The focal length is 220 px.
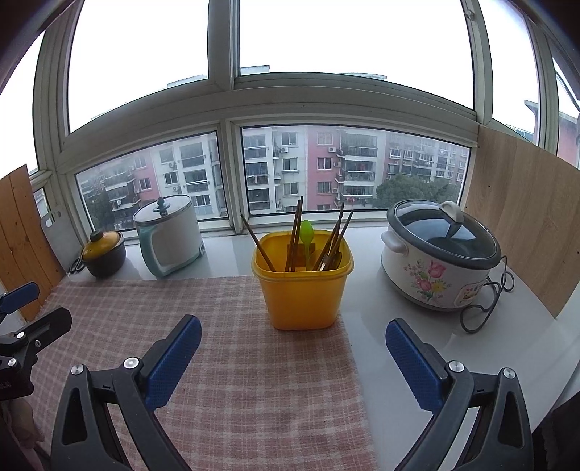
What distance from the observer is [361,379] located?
11.38 inches

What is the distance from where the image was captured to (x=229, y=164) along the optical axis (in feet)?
1.820

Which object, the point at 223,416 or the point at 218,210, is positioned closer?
the point at 223,416

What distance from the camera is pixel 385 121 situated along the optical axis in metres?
0.518

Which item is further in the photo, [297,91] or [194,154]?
[194,154]

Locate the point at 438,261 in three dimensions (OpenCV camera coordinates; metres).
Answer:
(0.245, 0.015, 0.317)

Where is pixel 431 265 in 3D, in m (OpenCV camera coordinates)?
(0.238, 0.023, 0.329)

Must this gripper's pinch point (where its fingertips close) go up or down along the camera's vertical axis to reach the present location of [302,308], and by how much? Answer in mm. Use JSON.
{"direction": "down", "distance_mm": 48}

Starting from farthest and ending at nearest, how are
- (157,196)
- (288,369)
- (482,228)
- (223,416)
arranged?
(157,196) → (482,228) → (288,369) → (223,416)

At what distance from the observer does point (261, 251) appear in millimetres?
339

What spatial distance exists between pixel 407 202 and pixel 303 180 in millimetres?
320

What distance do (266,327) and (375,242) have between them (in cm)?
39.7

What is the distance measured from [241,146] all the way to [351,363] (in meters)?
0.588

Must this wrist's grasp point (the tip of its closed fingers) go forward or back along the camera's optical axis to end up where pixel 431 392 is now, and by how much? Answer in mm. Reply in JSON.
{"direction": "back", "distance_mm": 69}

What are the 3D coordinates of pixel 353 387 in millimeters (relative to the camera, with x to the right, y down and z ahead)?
(92, 199, 277)

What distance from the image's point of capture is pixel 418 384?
7.0 cm

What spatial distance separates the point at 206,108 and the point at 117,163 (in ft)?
1.273

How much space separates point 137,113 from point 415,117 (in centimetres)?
79.0

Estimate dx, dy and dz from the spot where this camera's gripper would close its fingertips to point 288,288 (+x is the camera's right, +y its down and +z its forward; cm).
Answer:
(-0.6, 1.3, 17.3)

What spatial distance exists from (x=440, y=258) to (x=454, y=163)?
61.0 centimetres

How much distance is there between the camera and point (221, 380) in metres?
0.293

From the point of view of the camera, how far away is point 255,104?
45.8cm

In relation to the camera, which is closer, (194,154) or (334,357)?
(334,357)

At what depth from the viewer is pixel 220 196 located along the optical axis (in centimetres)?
66.2

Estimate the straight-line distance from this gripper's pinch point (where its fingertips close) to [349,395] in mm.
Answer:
234

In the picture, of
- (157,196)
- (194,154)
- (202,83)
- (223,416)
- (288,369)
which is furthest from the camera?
(157,196)

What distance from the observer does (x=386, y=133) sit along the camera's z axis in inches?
22.75
